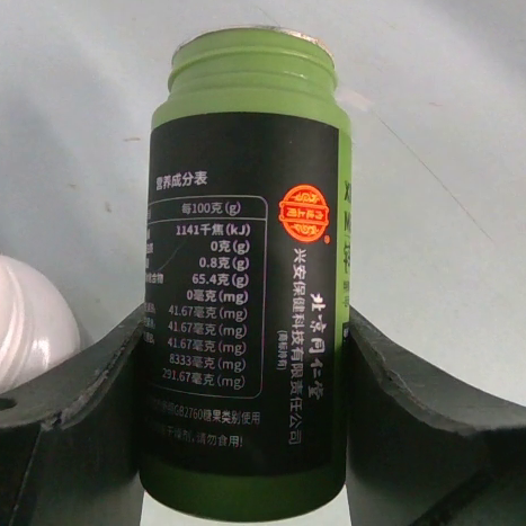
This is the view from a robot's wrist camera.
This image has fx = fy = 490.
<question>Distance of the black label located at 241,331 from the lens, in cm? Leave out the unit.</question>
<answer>9.6</answer>
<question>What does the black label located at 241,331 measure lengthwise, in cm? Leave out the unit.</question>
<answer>7.2</answer>
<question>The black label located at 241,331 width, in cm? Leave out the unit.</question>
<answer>4.1</answer>
